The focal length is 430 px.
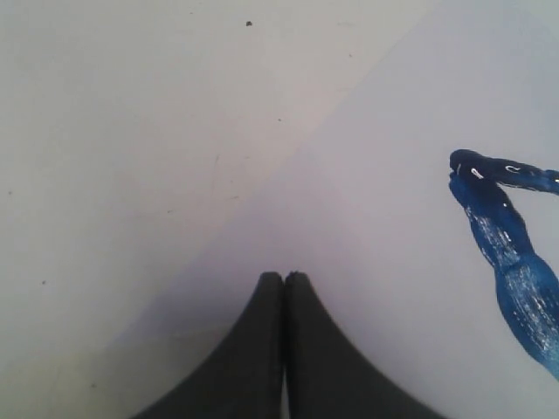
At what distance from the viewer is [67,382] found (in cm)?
10.8

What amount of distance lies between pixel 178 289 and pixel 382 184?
9.2 centimetres

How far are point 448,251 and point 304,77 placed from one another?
9.4cm

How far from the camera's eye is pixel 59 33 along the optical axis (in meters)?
0.155

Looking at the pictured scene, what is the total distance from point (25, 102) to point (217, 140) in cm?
6.2

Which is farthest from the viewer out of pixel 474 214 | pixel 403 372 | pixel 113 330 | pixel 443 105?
pixel 443 105

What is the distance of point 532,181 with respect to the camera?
8.18 inches

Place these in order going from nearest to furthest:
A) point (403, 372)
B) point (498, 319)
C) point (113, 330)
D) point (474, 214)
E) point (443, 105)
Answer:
point (113, 330) < point (403, 372) < point (498, 319) < point (474, 214) < point (443, 105)

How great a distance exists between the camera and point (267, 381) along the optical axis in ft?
0.224

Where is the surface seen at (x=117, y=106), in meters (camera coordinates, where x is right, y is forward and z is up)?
(-0.055, 0.149, 0.029)

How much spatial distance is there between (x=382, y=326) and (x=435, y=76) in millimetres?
135

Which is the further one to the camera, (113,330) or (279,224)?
(279,224)

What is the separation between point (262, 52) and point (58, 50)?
0.257ft

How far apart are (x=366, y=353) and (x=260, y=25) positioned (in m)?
0.142

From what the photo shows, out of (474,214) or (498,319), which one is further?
(474,214)

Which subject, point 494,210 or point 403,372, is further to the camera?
point 494,210

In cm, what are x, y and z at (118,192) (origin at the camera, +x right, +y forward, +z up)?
(-5.0, 13.5, -0.1)

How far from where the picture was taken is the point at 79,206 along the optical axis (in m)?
0.128

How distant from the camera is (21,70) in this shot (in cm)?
14.3

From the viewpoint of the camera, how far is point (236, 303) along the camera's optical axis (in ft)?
0.432

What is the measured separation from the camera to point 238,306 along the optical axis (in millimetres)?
132

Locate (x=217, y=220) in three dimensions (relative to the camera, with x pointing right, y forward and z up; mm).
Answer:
(-20, 143, -10)

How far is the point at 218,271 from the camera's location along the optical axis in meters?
0.135
